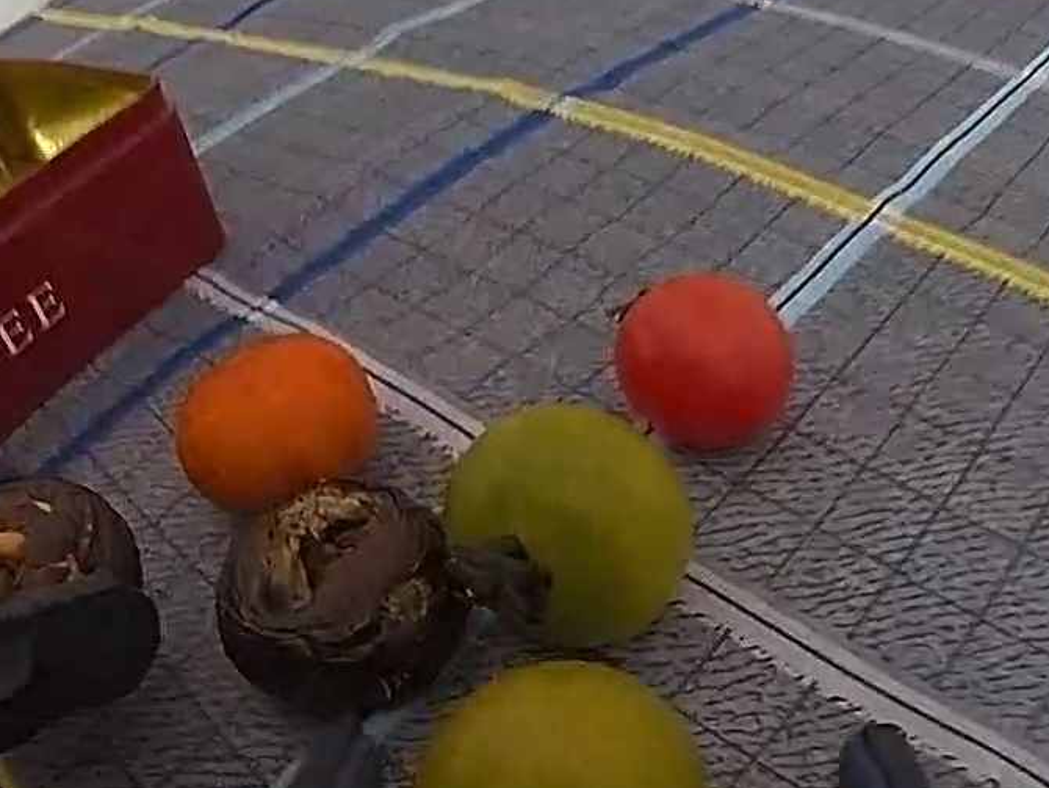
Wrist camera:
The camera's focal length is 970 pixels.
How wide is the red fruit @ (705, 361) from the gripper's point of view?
3.1 cm

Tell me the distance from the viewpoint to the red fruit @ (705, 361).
16.0 cm

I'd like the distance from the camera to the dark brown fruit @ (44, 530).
12.6 cm

